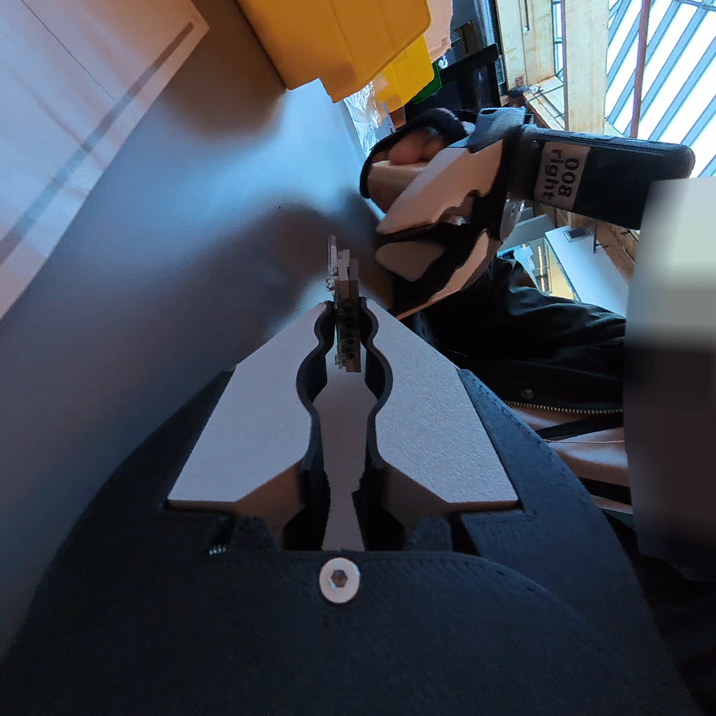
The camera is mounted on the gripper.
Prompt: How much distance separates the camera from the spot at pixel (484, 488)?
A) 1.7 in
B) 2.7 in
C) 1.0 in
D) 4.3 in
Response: B) 2.7 in

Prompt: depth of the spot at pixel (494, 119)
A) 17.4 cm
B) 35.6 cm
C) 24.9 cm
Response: A) 17.4 cm

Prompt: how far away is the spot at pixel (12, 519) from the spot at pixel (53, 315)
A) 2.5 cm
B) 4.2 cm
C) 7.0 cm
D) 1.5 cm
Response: B) 4.2 cm

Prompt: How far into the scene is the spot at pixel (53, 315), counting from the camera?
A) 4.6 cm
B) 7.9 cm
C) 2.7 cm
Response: B) 7.9 cm

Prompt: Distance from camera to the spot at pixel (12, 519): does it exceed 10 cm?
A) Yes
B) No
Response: B) No

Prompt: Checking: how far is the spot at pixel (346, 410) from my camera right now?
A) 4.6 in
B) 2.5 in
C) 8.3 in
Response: C) 8.3 in

